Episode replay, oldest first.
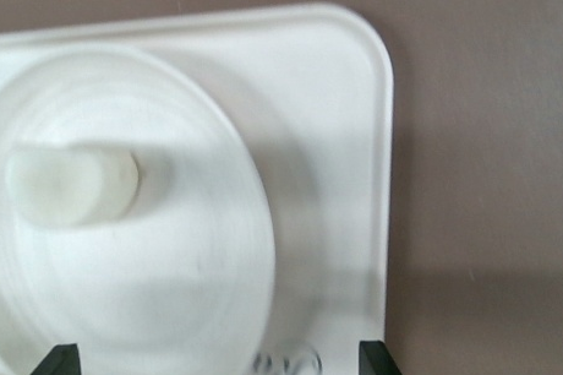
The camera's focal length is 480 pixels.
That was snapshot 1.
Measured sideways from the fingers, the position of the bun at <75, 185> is 0.072 meters left.
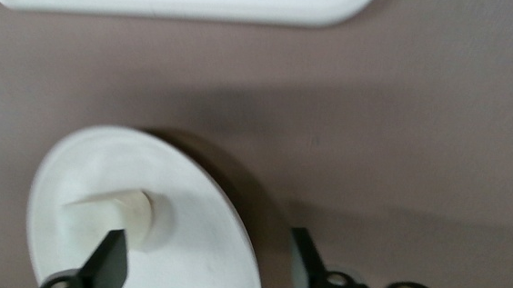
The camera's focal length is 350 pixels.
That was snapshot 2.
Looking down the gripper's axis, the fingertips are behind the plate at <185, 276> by 0.070 meters.
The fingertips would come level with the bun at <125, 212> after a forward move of 0.053 meters.
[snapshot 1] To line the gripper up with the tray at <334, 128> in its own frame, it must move 0.076 meters up.
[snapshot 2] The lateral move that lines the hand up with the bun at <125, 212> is 0.054 meters left.
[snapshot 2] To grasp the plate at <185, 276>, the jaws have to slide left.
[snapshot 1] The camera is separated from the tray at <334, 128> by 0.210 meters.
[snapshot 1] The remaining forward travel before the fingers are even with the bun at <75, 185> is 0.066 meters.
